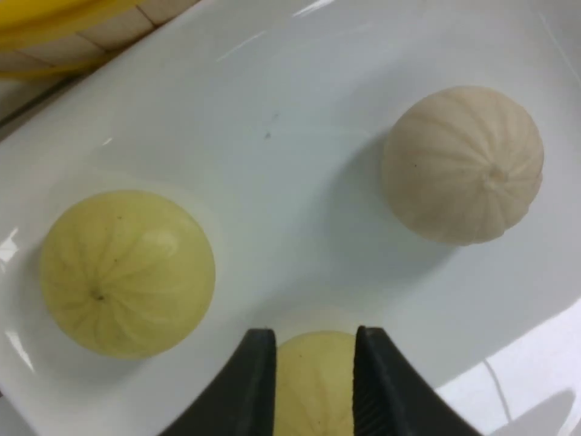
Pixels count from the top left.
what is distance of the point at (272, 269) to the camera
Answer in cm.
20.0 centimetres

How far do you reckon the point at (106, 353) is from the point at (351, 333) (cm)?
8.8 centimetres

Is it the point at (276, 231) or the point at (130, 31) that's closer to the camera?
the point at (130, 31)

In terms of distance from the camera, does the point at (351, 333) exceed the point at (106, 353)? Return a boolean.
true

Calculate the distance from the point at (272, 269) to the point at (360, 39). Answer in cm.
8.8 centimetres

